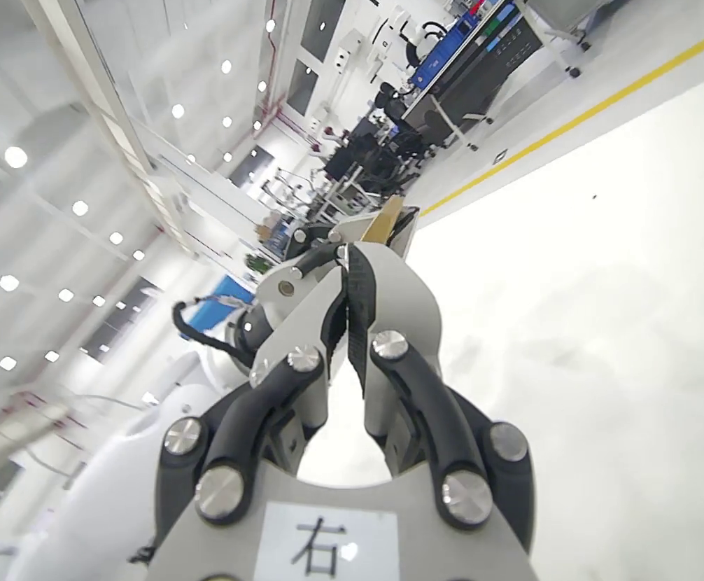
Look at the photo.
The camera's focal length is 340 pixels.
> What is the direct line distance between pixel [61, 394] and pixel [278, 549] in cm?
727 centimetres
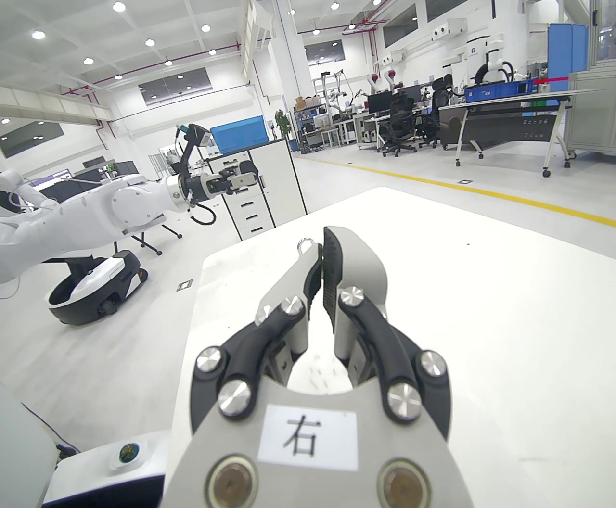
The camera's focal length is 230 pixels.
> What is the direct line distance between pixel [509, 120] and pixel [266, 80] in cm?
570 centimetres
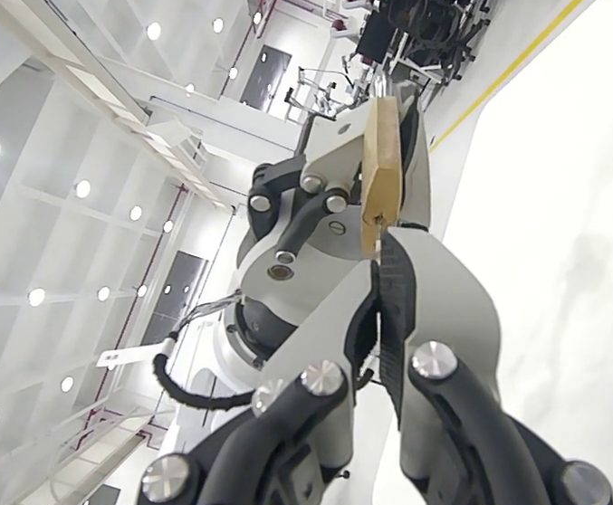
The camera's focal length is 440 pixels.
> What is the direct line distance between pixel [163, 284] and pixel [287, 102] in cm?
320 centimetres
